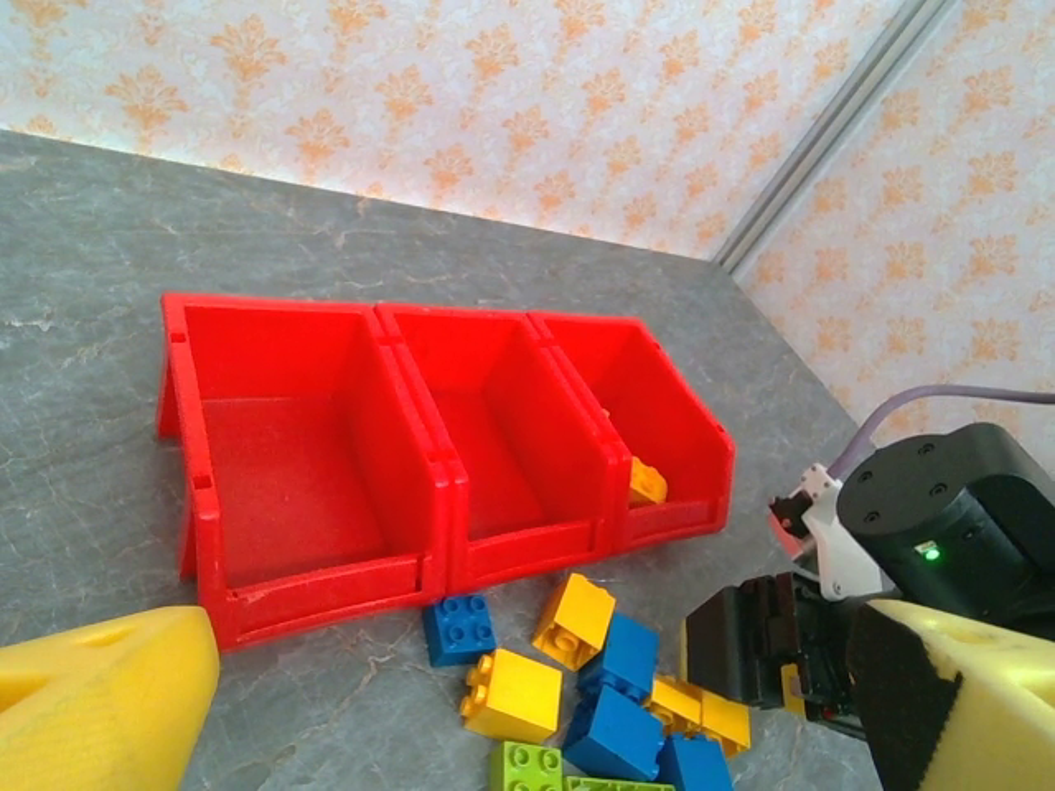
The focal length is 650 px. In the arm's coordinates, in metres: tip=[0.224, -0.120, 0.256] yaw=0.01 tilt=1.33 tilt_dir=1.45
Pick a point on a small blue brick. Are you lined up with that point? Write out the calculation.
Small blue brick: at (459, 635)
Where the gripper would land if lowered straight down: below the picture
Offset right in the picture ≈ 0.071 m
Offset up in the picture ≈ 0.127 m
Picture right, in the arm's axes = (cos(yaw), sin(yaw)) = (cos(0.01), sin(0.01)) = (1.000, 0.010)
Picture up, in the arm's axes = (-sin(yaw), cos(yaw)) = (-0.010, 1.000)
Move = offset right × picture right + offset up × picture up = 0.071 × (1.000, 0.010) + 0.127 × (-0.010, 1.000) = (0.070, 0.128) m
Target = tip + move = (0.224, -0.120) + (0.070, 0.128) = (0.294, 0.008) m
Distance to move = √(0.070² + 0.128²) = 0.146 m
Lined up (within 0.02 m)? 0.146 ≥ 0.02, so no
